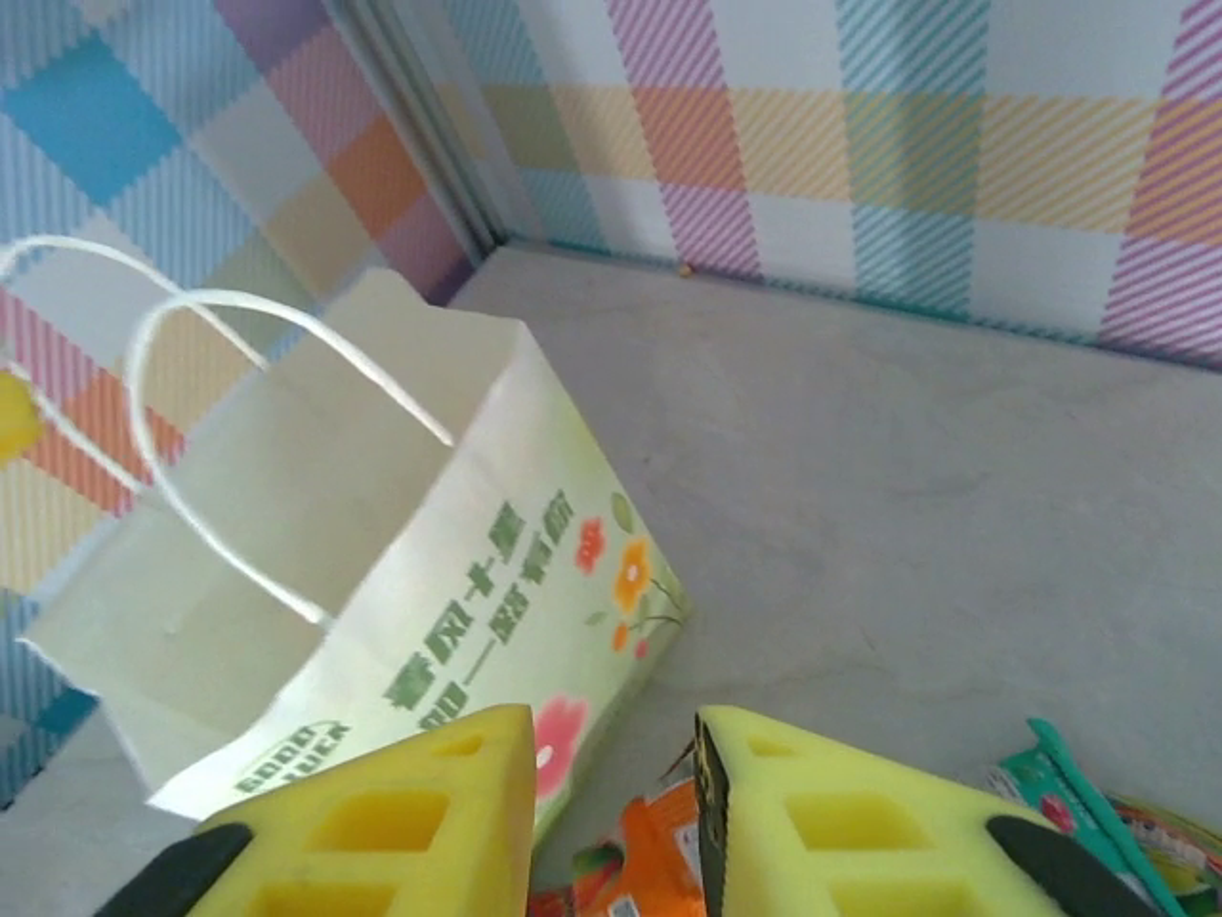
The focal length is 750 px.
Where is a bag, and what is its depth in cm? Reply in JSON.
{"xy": [482, 572], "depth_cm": 28.8}
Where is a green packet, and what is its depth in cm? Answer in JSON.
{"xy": [1041, 778], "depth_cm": 33.8}
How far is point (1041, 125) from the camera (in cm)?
43.4
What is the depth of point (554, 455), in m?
0.316
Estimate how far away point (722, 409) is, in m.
0.580
